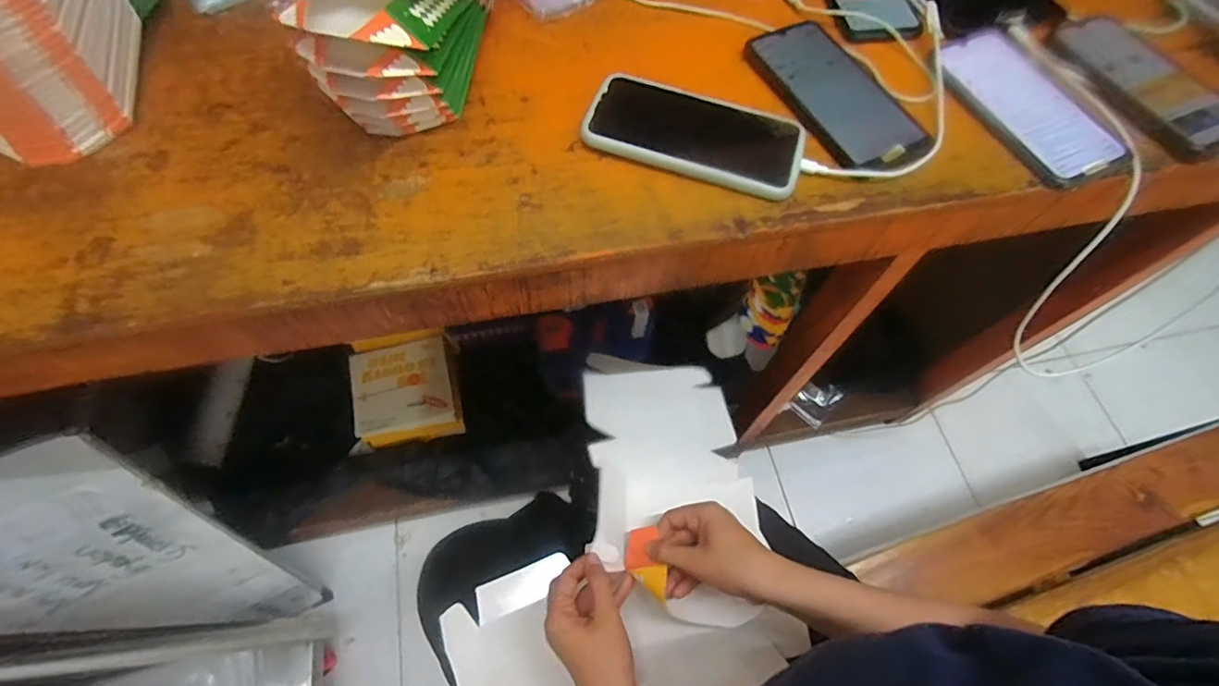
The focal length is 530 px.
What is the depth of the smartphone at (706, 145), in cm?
42.0
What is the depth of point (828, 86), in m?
0.44
